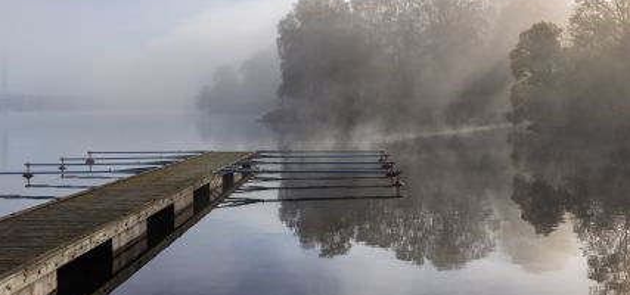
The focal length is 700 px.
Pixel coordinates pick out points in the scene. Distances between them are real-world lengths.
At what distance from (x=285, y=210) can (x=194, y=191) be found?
4346mm

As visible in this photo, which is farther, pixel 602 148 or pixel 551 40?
pixel 551 40

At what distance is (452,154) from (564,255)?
3528cm

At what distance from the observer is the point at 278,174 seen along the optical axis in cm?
4784

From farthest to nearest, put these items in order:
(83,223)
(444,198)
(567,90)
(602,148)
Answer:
1. (567,90)
2. (602,148)
3. (444,198)
4. (83,223)

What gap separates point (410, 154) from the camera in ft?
191

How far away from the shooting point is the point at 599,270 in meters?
20.5

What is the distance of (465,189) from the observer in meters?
38.0

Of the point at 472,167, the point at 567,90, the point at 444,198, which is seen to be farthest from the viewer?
the point at 567,90

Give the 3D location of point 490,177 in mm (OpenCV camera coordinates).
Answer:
(10742, 1848, 42874)

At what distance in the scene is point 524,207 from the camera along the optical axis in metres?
32.1

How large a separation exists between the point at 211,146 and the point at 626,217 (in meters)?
54.9

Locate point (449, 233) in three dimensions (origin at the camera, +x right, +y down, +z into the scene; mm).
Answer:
(4999, 3210, 26180)

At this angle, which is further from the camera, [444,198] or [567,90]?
[567,90]

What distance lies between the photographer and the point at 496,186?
39.0 meters

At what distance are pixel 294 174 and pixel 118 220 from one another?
84.6 feet

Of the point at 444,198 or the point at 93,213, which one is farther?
the point at 444,198

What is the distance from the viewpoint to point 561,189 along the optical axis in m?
37.0

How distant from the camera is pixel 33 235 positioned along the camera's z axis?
18.8 m

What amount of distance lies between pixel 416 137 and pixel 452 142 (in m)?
7.79

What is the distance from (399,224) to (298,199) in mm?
8378

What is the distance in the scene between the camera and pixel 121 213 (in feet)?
73.9

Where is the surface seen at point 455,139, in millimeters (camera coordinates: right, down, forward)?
(14515, -842, 72476)
